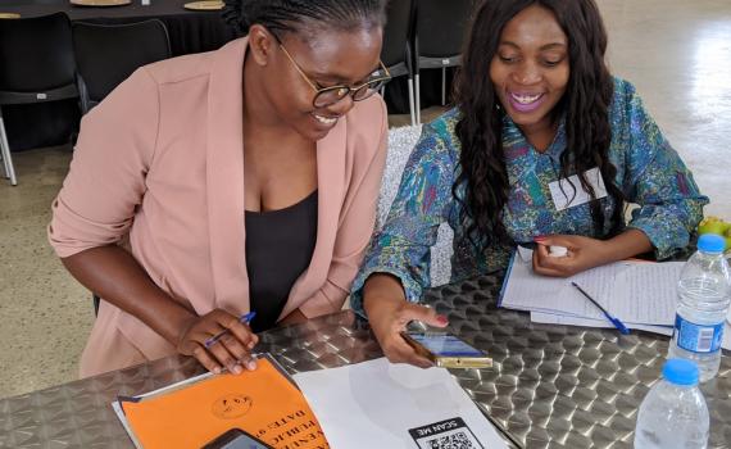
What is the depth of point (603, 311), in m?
1.30
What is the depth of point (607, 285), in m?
1.40
